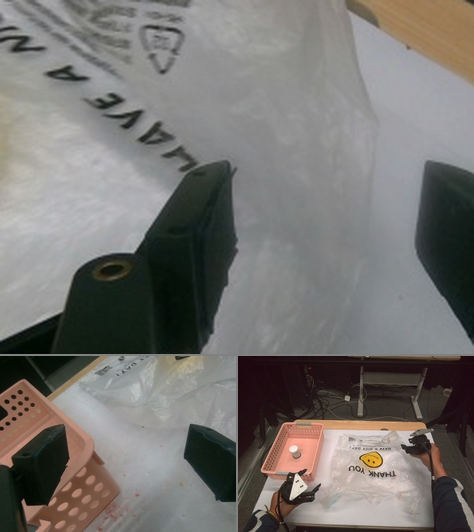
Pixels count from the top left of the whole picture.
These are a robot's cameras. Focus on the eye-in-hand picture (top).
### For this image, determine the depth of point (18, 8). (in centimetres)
21

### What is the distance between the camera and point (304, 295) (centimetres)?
15

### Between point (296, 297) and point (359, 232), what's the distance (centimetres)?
4

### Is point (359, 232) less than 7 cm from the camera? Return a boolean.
false

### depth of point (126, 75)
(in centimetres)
19

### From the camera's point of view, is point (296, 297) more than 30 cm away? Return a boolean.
false

